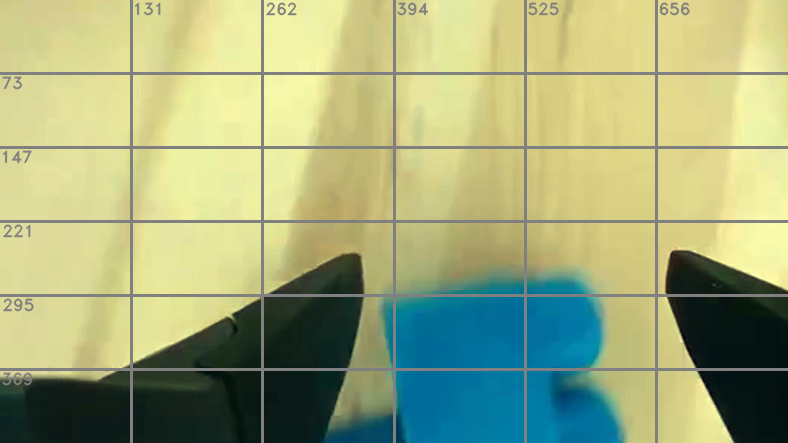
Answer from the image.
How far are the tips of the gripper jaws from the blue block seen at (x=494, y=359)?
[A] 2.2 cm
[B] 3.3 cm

[B] 3.3 cm

